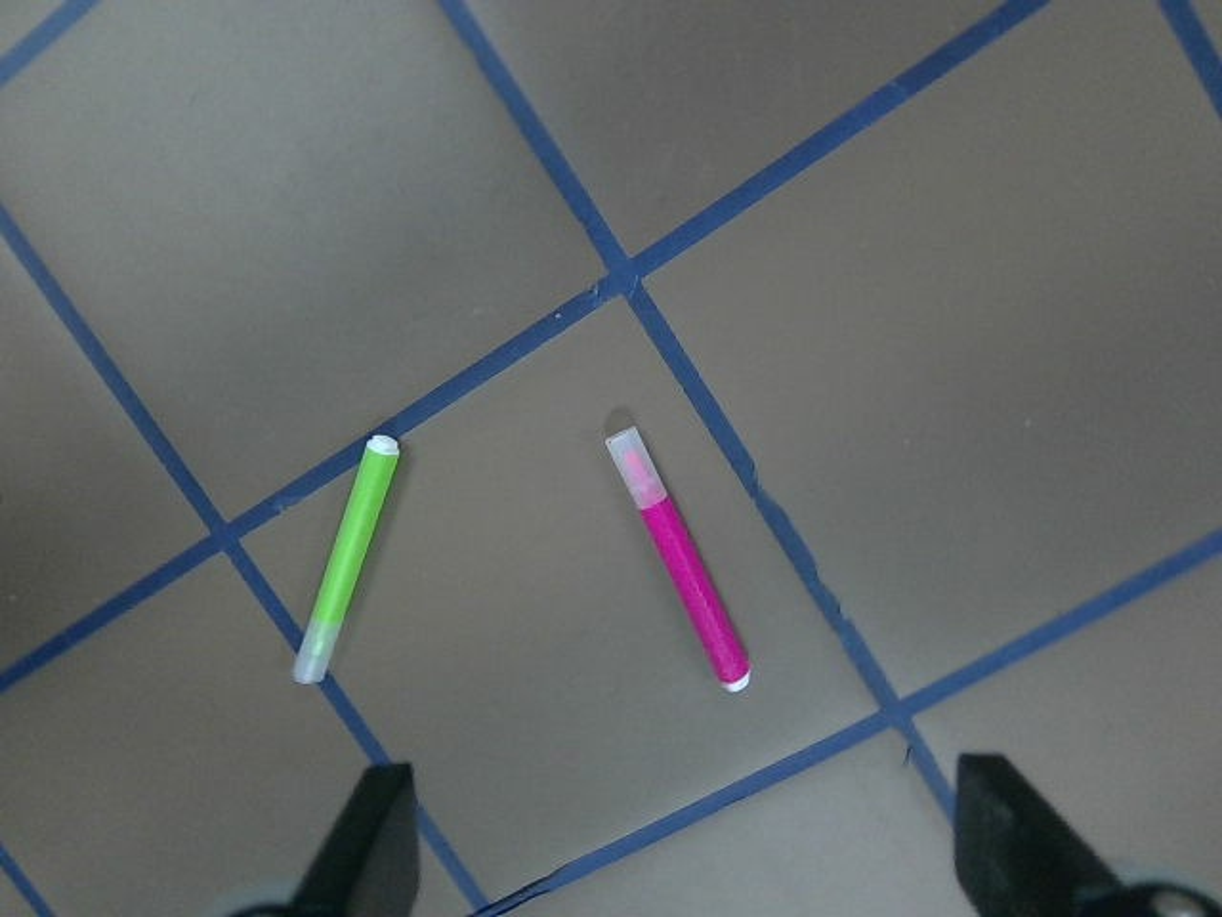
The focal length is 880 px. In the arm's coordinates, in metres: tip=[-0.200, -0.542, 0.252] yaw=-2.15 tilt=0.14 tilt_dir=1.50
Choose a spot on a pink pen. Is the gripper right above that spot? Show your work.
Pink pen: at (728, 658)
Where the gripper would land: (710, 495)
Error right in the picture ≈ 0.009 m
Error up in the picture ≈ -0.076 m
Picture right, in the arm's axes = (cos(yaw), sin(yaw)) = (cos(-2.15), sin(-2.15)) = (-0.547, -0.837)
Picture up, in the arm's axes = (-sin(yaw), cos(yaw)) = (0.837, -0.547)
Move = error right × picture right + error up × picture up = 0.009 × (-0.547, -0.837) + (-0.076) × (0.837, -0.547) = (-0.069, 0.034) m
Target = tip + move = (-0.200, -0.542) + (-0.069, 0.034) = (-0.269, -0.508) m
Distance to move = √((-0.069)² + 0.034²) = 0.077 m
Lined up (within 0.02 m)? 0.077 ≥ 0.02, so no
